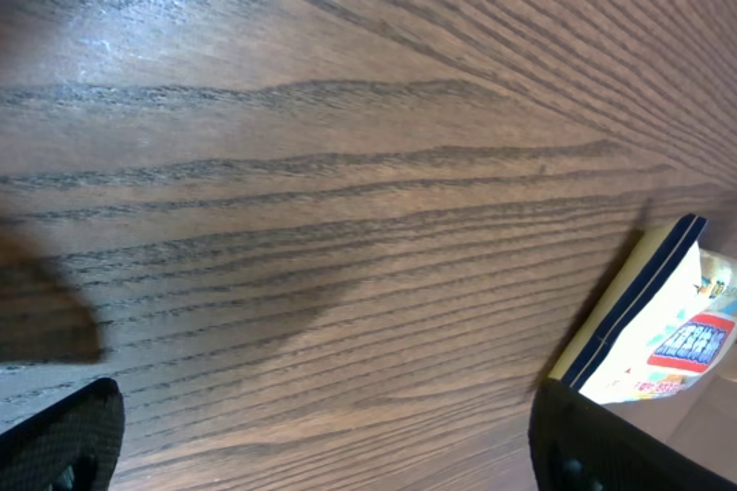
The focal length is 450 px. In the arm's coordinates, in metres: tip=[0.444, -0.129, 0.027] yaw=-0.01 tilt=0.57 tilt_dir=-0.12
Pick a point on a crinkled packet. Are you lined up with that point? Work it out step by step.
Crinkled packet: at (663, 326)
Where the gripper would land: (246, 315)
Gap right in the picture ≈ 0.239 m
Gap up in the picture ≈ -0.086 m
Picture right, in the arm's axes = (cos(yaw), sin(yaw)) = (cos(-0.01), sin(-0.01)) = (1.000, -0.010)
Picture up, in the arm's axes = (-sin(yaw), cos(yaw)) = (0.010, 1.000)
Move = gap right × picture right + gap up × picture up = 0.239 × (1.000, -0.010) + (-0.086) × (0.010, 1.000) = (0.238, -0.088) m
New position = tip + move = (0.444, -0.129) + (0.238, -0.088) = (0.682, -0.217) m
Length of the move = √(0.238² + (-0.088)²) = 0.254 m
Lined up (within 0.02 m)? 0.254 ≥ 0.02, so no
